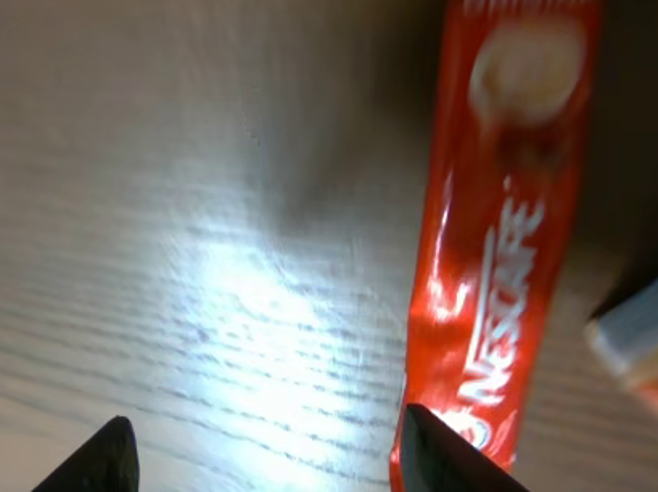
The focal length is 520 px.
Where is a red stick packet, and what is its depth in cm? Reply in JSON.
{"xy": [523, 20], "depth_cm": 9.5}
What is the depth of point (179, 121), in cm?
12.4
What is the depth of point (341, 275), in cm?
12.9
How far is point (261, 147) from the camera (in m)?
0.12
